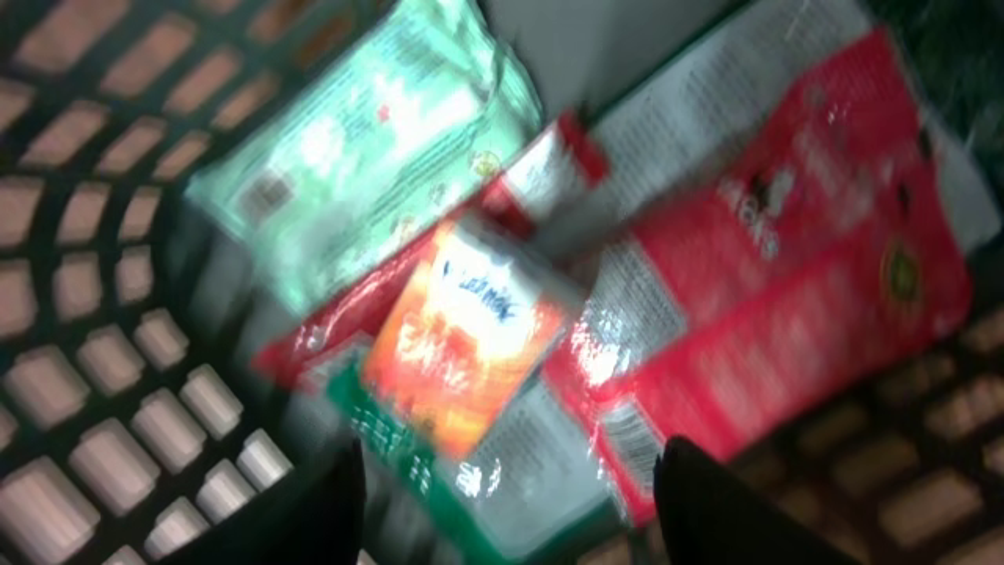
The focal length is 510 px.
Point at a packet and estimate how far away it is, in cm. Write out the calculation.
Location: (410, 123)
Edges: (252, 254), (498, 44)
Span in the image = √((498 - 252)² + (254 - 44)²) = 323 px
True span ≈ 12.5 cm
Depth = focal length · true span / span in the image = 510 · 12.5 / 323 = 19.7 cm
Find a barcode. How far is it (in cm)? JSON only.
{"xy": [632, 438], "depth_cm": 18.5}
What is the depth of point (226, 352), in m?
0.22
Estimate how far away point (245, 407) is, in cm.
21.5
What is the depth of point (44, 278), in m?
0.16
